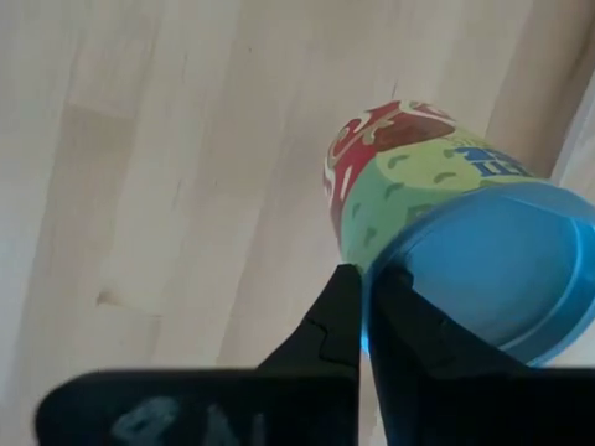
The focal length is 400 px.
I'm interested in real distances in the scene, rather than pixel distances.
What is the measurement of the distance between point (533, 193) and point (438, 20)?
0.748ft

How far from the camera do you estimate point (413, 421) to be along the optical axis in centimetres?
6.4

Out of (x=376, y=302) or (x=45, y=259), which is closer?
(x=376, y=302)

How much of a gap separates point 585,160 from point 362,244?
0.759ft

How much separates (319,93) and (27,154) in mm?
200

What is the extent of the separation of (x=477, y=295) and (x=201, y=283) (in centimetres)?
21.8

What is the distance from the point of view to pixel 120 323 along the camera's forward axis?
0.986 feet

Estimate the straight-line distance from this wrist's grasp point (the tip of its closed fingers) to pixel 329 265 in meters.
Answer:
0.193

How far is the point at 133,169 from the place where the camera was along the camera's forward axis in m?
0.280

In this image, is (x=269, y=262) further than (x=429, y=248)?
Yes

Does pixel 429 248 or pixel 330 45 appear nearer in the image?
pixel 429 248

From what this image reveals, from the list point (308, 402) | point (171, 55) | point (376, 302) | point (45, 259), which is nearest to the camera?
point (308, 402)

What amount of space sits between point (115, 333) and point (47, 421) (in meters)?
0.295

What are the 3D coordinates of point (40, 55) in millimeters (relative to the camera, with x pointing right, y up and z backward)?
(-165, 108, -263)

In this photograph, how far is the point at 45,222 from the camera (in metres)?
0.283

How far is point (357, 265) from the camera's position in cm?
10.6

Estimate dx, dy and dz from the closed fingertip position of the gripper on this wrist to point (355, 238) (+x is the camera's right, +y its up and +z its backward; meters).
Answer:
(0.000, 0.013, 0.000)

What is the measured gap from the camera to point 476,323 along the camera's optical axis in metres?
0.123

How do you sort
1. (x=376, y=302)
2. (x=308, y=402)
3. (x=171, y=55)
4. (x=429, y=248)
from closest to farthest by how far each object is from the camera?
1. (x=308, y=402)
2. (x=376, y=302)
3. (x=429, y=248)
4. (x=171, y=55)

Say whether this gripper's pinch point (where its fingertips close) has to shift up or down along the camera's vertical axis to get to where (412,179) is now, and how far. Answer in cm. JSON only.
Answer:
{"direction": "up", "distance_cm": 2.9}

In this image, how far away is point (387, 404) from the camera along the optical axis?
7.9cm

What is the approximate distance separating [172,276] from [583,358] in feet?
1.129

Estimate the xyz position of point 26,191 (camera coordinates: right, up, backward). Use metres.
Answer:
(-0.183, 0.022, -0.279)

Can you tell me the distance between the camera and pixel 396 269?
9.7 centimetres

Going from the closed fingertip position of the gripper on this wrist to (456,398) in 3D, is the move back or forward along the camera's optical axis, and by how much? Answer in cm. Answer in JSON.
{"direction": "back", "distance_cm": 6.0}

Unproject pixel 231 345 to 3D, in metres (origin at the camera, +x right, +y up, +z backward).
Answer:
(-0.050, -0.093, -0.309)

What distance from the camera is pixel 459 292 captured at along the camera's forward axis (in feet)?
0.396
